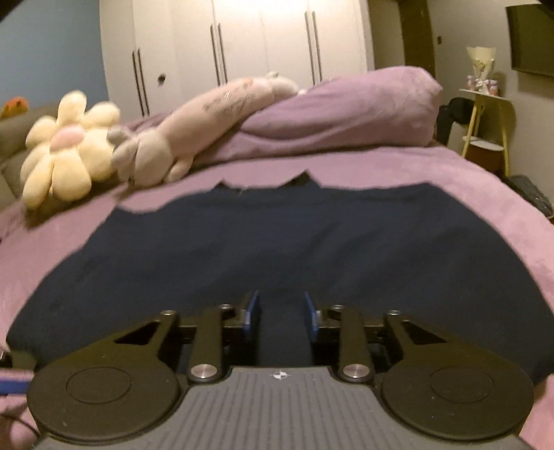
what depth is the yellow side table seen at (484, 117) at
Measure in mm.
1530 mm.
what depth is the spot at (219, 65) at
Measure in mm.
1812 mm.
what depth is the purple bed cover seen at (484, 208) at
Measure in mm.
324 mm.
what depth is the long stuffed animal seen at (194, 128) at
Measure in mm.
641 mm.
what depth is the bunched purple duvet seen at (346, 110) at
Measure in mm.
603 mm.
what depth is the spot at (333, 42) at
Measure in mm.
1654 mm.
